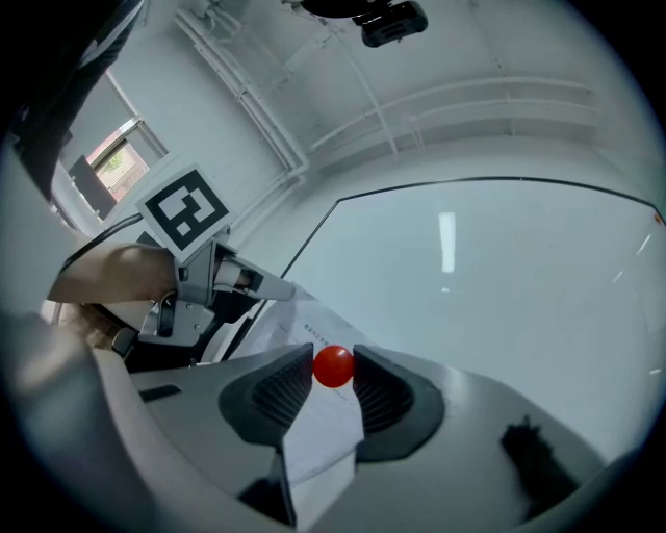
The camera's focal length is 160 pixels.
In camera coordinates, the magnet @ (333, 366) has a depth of 9.2 centimeters.
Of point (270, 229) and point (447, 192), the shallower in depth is point (447, 192).
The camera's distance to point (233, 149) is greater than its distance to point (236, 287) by 141.2 centimeters.
